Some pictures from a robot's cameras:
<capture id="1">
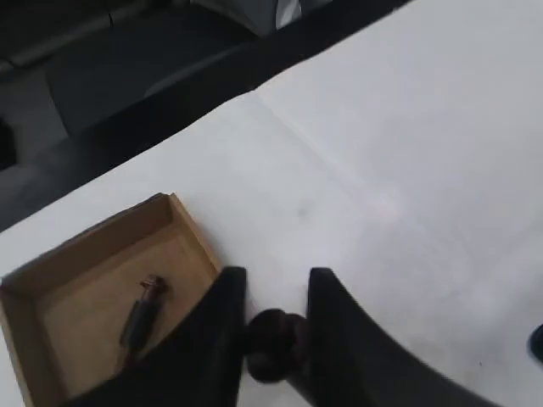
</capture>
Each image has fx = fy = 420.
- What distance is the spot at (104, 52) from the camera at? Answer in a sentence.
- It's about 991 millimeters away.
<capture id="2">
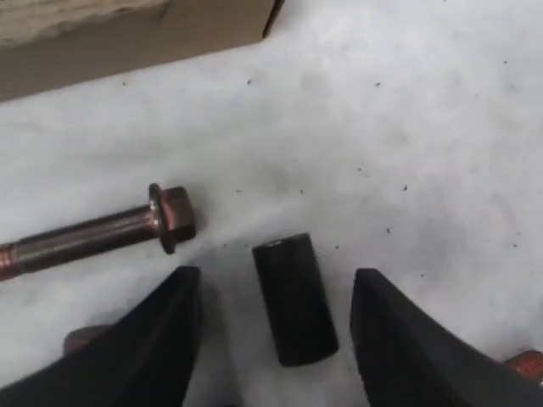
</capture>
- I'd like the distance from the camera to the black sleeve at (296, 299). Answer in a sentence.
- It's roughly 125 millimeters from the lens.
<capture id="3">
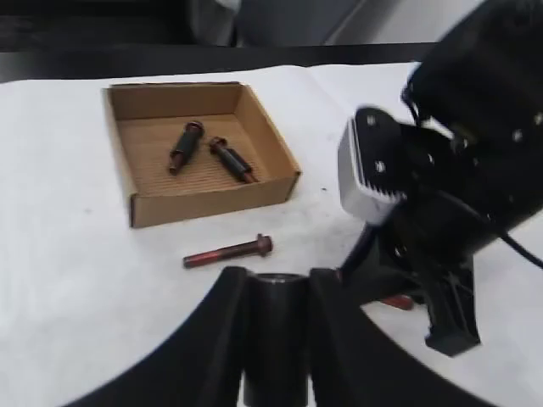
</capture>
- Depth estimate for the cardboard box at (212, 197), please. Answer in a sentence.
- The cardboard box at (212, 197) sits about 357 millimeters away.
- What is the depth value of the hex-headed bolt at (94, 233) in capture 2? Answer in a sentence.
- It's 118 millimeters away.
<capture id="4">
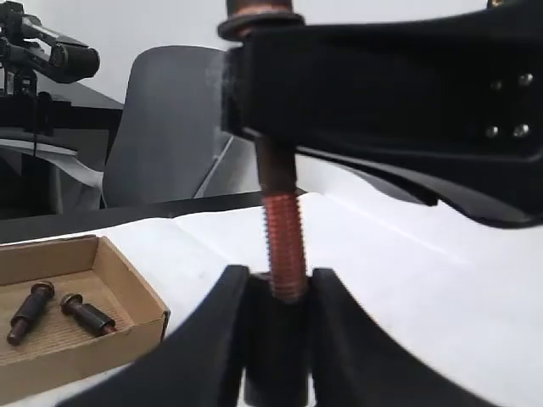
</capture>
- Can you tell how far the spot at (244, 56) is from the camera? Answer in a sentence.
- It's 90 millimeters away.
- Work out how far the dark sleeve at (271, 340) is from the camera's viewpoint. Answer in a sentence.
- It's about 102 millimeters away.
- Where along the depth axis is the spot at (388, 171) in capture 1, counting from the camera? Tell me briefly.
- 418 millimeters, roughly.
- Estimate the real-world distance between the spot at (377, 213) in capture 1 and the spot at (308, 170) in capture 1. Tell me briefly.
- 80 millimeters or so.
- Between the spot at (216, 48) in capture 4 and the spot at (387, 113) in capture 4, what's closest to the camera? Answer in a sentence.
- I'd say the spot at (387, 113) in capture 4.
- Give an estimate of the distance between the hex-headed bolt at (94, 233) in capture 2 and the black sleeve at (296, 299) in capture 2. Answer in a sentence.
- It's about 61 millimeters.
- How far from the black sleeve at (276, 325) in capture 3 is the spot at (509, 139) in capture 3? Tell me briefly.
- ~161 millimeters
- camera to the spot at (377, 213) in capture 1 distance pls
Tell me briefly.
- Somewhere near 394 millimeters.
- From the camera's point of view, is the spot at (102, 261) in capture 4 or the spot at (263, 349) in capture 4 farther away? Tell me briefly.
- Farther: the spot at (102, 261) in capture 4
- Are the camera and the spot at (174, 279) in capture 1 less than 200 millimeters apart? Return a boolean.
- false
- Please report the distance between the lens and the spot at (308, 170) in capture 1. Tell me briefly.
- Depth: 423 millimeters.
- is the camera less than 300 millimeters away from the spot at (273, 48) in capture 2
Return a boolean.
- true
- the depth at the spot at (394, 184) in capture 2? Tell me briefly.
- Looks like 149 millimeters.
